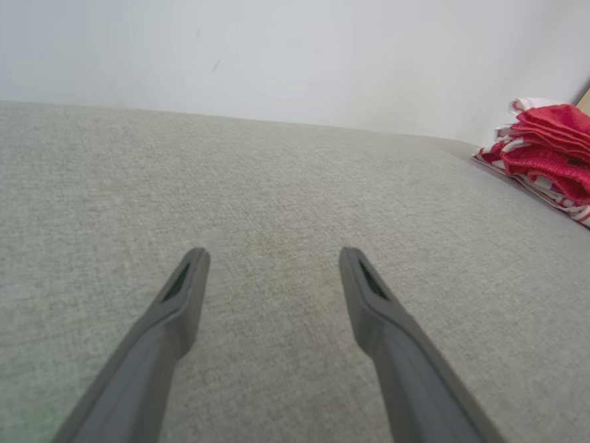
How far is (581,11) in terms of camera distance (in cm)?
83.3

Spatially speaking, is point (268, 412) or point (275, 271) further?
point (275, 271)

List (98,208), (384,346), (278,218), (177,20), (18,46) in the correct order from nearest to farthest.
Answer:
(384,346)
(98,208)
(278,218)
(18,46)
(177,20)

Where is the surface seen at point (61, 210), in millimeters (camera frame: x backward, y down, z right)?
(-117, -5, -91)

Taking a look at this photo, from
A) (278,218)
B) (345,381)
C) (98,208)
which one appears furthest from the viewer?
(278,218)

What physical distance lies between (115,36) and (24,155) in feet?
1.013

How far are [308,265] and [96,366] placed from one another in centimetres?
8.4

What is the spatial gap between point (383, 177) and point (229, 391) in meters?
0.202

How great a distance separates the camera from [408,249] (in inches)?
6.79

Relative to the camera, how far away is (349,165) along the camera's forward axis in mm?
247

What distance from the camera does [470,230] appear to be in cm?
21.8

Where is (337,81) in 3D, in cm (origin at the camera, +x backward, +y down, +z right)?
(-58.4, -24.8, 7.5)

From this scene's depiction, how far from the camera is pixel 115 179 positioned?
144 mm

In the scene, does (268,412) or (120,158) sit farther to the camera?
(120,158)

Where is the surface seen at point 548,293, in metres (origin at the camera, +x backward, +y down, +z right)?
(-0.188, 0.040, 0.142)

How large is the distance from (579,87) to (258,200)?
1379 millimetres

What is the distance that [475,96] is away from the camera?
822 millimetres

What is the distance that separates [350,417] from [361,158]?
0.209m

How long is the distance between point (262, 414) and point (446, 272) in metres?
0.121

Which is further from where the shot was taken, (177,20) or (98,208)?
(177,20)

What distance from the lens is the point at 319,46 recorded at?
0.522 meters

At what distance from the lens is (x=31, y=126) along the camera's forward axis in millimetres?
162

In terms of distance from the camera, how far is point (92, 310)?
0.089 meters
